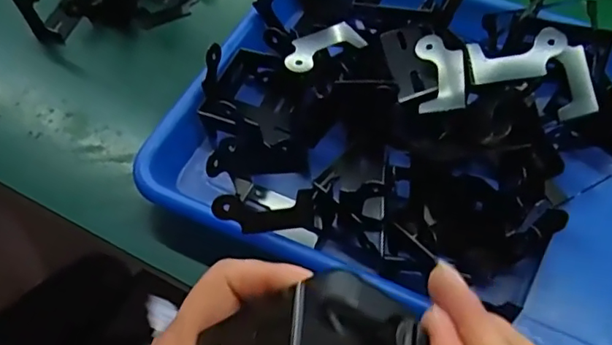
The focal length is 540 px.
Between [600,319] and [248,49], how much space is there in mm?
274

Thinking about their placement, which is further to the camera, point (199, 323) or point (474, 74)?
point (474, 74)

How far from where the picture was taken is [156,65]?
1.514 ft

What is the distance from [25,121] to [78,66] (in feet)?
0.26

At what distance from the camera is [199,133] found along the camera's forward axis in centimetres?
35.2

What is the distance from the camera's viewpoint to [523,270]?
0.976 feet

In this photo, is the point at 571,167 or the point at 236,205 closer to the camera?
the point at 236,205

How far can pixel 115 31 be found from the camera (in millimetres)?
440

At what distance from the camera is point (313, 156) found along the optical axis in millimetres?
346

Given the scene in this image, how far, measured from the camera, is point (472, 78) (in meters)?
0.30

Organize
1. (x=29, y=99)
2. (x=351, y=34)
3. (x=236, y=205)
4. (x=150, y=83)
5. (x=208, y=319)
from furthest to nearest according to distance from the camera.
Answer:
(x=150, y=83) > (x=29, y=99) > (x=351, y=34) > (x=236, y=205) > (x=208, y=319)

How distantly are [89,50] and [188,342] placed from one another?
31.0 cm

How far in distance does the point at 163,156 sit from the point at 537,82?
224mm

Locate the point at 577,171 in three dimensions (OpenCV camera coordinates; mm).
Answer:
(170, -1, 341)

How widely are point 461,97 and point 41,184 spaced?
0.878 feet

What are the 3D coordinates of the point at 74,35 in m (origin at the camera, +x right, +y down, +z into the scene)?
(-0.183, -0.108, 0.429)

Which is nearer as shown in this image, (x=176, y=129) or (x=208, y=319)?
(x=208, y=319)

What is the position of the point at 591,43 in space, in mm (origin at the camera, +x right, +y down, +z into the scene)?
(166, -75, 316)

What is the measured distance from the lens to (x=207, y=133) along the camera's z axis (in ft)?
1.17

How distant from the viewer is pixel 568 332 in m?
0.29

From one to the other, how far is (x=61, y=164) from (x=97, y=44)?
0.13 m

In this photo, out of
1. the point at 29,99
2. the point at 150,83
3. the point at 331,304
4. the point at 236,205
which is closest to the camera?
the point at 331,304

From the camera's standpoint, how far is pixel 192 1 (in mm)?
457
